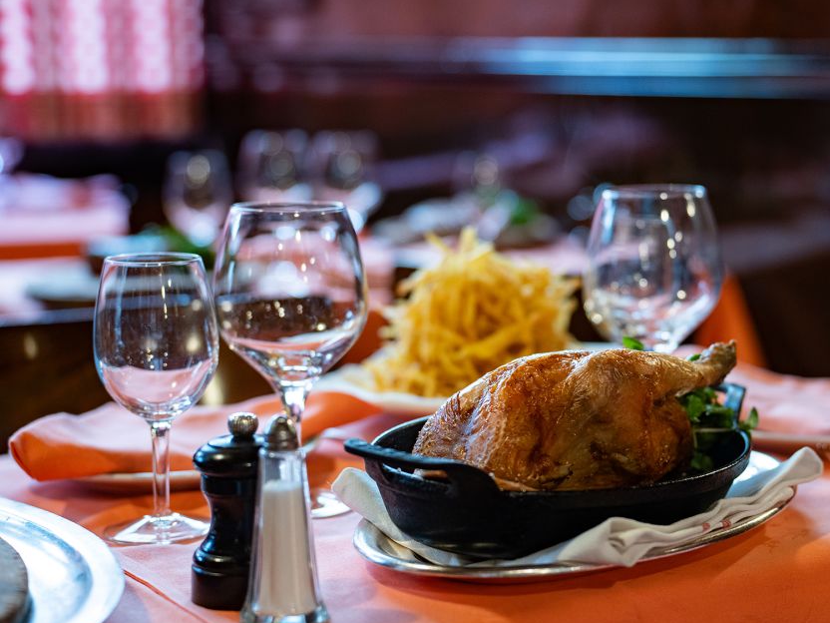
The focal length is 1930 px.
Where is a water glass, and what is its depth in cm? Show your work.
Position in the image: (155, 364)
Opposite edges: (153, 256), (160, 543)
Size in the image = √((160 - 153)² + (543 - 256)²) = 287 px
True size ≈ 19.4 cm
Distance = focal length · true size / size in the image = 1930 · 19.4 / 287 = 130.5 cm
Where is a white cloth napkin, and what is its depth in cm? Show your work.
Position in the image: (612, 530)
Opposite edges: (345, 503), (821, 473)
Size in the image = √((821 - 345)² + (503 - 473)²) = 477 px
True size ≈ 30.9 cm
Distance = focal length · true size / size in the image = 1930 · 30.9 / 477 = 125.0 cm
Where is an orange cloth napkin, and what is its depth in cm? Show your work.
Position in the image: (131, 435)
Opposite edges: (11, 455), (376, 408)
Size in the image = √((376 - 11)² + (455 - 408)²) = 368 px
True size ≈ 28.0 cm
Distance = focal length · true size / size in the image = 1930 · 28.0 / 368 = 146.8 cm
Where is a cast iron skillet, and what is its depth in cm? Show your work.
Position in the image: (519, 511)
Opposite edges: (385, 498), (724, 491)
Size in the image = √((724 - 385)² + (498 - 491)²) = 339 px
True size ≈ 21.0 cm
Distance = focal length · true size / size in the image = 1930 · 21.0 / 339 = 119.6 cm
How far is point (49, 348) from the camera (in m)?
1.882
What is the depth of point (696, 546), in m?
1.231
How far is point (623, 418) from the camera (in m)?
1.223
